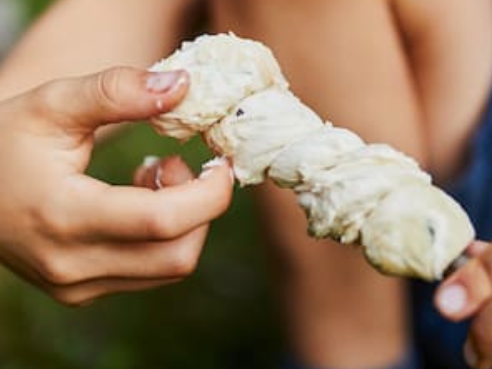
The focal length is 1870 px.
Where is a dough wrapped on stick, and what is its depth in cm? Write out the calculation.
Position in the image: (316, 161)
Edge pixels: (169, 57), (456, 257)
Span in pixels = √((456 − 169)² + (257 − 57)²) = 350 px
True span ≈ 12.5 cm
Depth = focal length × true span / span in pixels = 1870 × 12.5 / 350 = 66.8 cm
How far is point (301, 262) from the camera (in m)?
0.867
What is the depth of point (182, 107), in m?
0.684
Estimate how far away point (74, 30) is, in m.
0.861
